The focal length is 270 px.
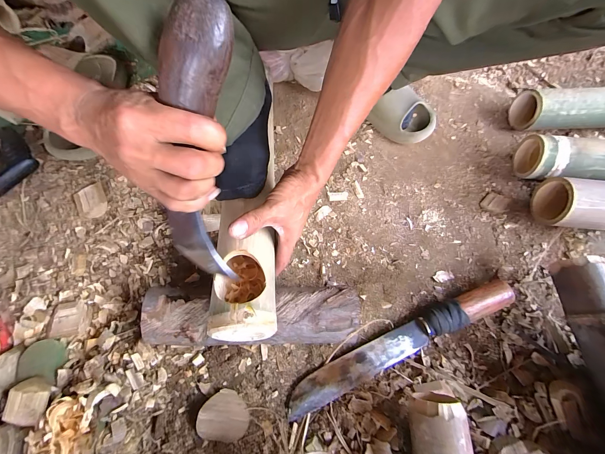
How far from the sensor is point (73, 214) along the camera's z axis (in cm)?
43.4

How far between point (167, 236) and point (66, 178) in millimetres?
219

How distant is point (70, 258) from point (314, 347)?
15.46 inches

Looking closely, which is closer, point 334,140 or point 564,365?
point 334,140

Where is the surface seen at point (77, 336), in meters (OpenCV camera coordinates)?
(-0.303, 0.147, 0.358)

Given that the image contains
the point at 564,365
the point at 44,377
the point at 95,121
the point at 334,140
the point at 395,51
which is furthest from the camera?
the point at 564,365

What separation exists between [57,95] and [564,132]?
0.811m

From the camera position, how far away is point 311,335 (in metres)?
0.337

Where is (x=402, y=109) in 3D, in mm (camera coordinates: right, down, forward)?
(189, -221, 501)

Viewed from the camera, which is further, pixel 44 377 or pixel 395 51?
pixel 44 377

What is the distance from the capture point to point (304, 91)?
56.0 centimetres

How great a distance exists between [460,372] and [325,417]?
7.54 inches

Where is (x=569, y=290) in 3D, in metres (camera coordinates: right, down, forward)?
(0.347, 0.082, 0.346)

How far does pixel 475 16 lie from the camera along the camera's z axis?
0.960 feet

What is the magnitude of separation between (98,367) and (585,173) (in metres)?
0.755

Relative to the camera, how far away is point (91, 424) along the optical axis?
0.294 metres

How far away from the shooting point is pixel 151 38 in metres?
0.188

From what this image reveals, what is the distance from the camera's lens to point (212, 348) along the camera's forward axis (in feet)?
1.178

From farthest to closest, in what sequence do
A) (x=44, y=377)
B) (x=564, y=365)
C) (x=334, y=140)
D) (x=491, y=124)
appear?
(x=491, y=124)
(x=564, y=365)
(x=44, y=377)
(x=334, y=140)

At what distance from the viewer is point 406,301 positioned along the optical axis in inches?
15.59

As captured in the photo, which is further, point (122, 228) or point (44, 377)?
point (122, 228)

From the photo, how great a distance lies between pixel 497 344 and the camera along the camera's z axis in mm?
382

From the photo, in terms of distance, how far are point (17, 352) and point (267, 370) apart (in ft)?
1.042
